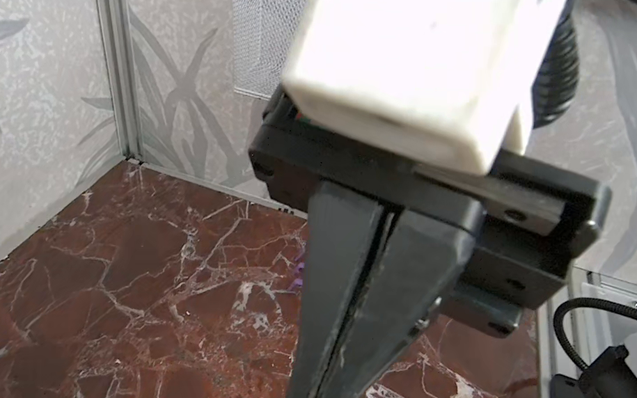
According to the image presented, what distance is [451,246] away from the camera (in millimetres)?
128

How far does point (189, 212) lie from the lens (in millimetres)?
740

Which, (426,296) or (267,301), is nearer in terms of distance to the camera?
(426,296)

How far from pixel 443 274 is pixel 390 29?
0.076 metres

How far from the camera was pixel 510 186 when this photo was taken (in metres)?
0.140

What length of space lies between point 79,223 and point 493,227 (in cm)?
68.0

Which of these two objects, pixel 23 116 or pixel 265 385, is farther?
pixel 23 116

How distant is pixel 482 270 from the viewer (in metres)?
0.159

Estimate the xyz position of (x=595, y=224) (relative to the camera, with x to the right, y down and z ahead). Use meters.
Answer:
(0.071, 0.007, 0.130)

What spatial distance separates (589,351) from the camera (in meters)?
0.627

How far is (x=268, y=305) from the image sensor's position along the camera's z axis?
0.612 meters

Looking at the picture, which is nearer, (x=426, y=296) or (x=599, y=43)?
(x=426, y=296)

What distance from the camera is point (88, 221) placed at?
690 mm

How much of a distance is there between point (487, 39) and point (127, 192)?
77.6 centimetres

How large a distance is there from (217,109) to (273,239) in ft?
0.802

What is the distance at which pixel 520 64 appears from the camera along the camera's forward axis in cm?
6.9

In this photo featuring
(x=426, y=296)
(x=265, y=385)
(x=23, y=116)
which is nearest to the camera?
(x=426, y=296)

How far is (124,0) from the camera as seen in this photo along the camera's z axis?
755 mm

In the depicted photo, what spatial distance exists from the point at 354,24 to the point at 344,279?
7.6 cm

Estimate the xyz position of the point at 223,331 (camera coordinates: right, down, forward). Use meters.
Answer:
(-0.121, 0.157, 0.568)

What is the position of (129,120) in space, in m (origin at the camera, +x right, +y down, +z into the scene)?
(-0.355, -0.134, 0.854)

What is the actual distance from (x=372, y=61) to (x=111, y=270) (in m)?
0.637

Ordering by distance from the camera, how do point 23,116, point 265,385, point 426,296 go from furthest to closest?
point 23,116 > point 265,385 > point 426,296
